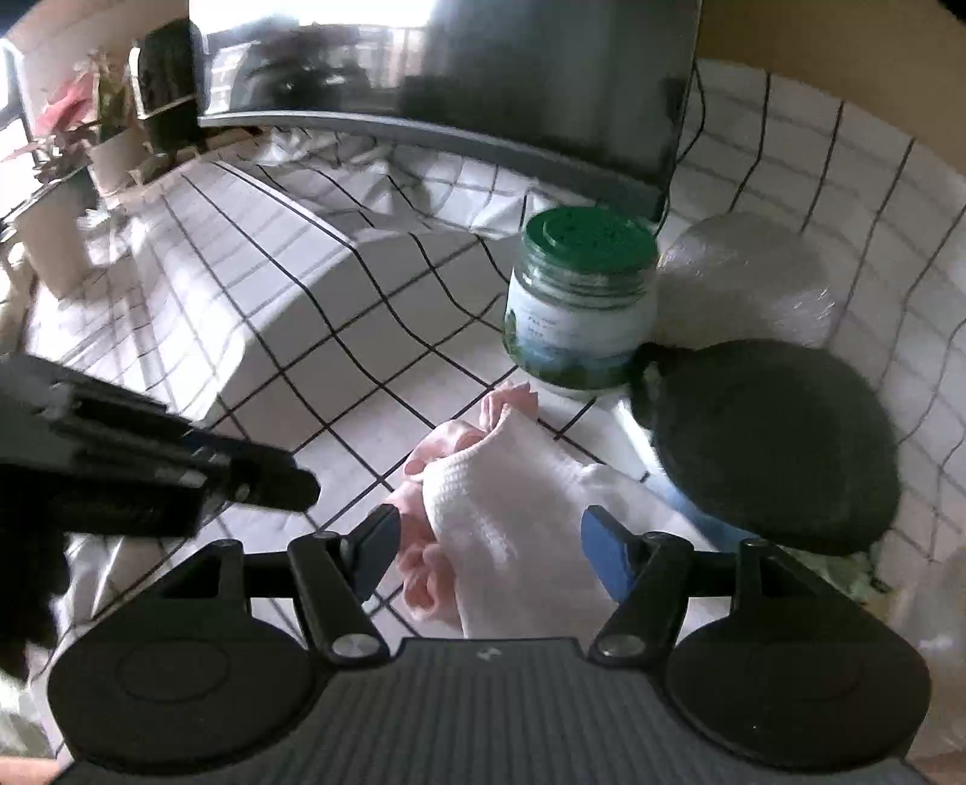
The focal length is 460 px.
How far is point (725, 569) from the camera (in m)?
0.077
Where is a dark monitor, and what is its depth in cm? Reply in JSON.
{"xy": [483, 79], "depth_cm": 21.7}
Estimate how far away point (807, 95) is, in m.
0.160
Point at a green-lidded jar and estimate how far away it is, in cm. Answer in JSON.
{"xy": [579, 308], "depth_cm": 19.3}
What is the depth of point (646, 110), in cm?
16.5
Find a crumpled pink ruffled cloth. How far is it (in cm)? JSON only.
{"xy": [422, 579], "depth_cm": 16.0}
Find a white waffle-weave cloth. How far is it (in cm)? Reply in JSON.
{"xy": [500, 507], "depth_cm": 15.5}
